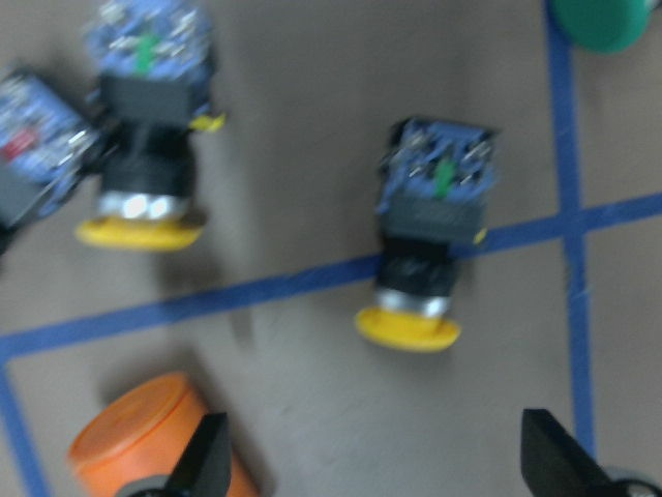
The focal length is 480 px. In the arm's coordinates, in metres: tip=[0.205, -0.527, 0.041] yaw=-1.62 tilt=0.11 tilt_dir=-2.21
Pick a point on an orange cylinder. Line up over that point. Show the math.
Orange cylinder: at (137, 440)
Spot straight below the gripper: (353, 365)
Gap right in the picture ≈ -0.080 m
Gap up in the picture ≈ -0.006 m
Picture right, in the arm's axes = (cos(yaw), sin(yaw)) = (cos(-1.62), sin(-1.62)) = (-0.049, -0.999)
Picture up, in the arm's axes = (-sin(yaw), cos(yaw)) = (0.999, -0.049)
Move = gap right · picture right + gap up · picture up = -0.080 · (-0.049, -0.999) + (-0.006) · (0.999, -0.049) = (-0.002, 0.080) m
New position = tip + move = (0.205, -0.527) + (-0.002, 0.080) = (0.203, -0.447) m
Length of the move = √((-0.002)² + 0.080²) = 0.080 m
Lined up to begin with (within 0.02 m)? 0.080 ≥ 0.02, so no
